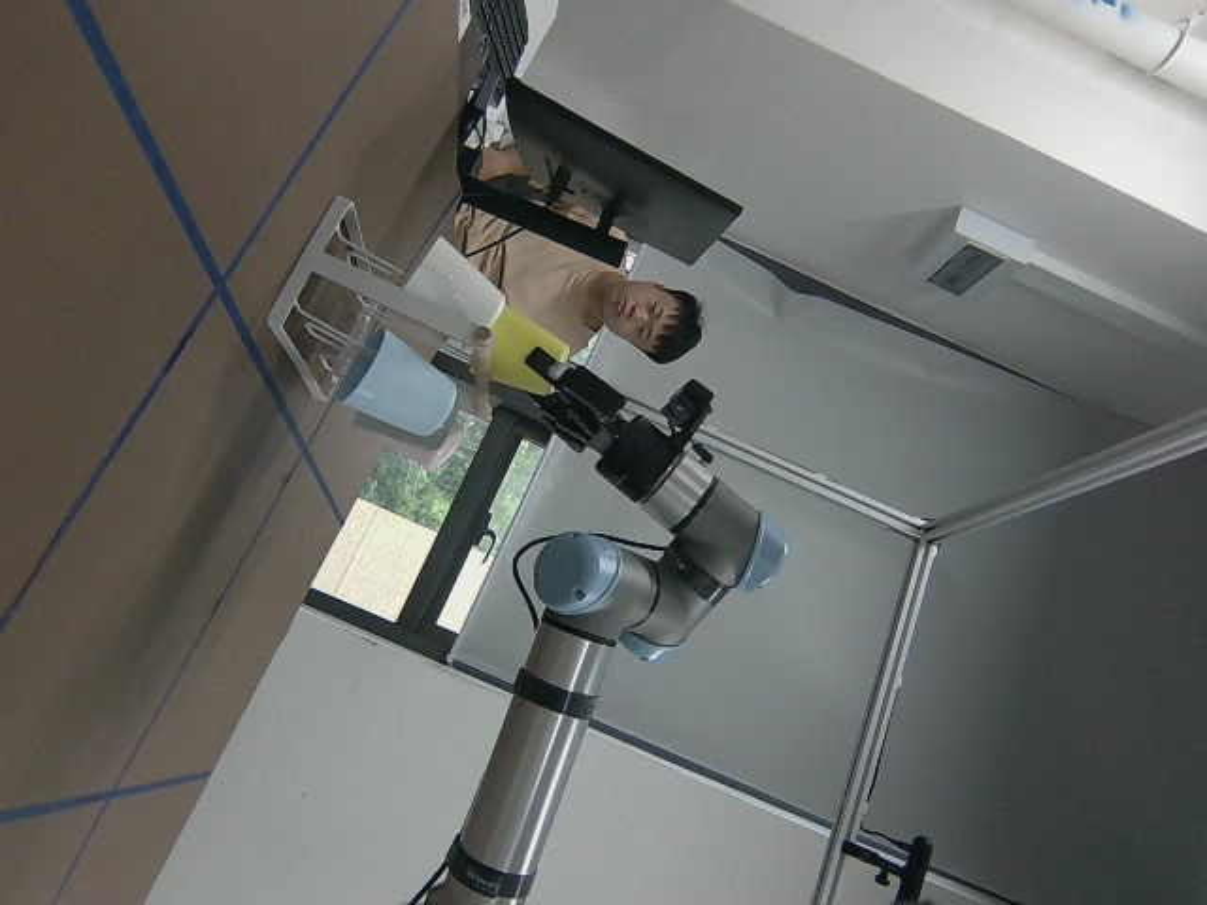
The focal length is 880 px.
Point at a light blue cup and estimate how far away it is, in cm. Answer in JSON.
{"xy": [391, 385], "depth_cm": 74.3}
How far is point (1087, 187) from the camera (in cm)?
231.5
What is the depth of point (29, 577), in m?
0.542
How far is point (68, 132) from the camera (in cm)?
40.7
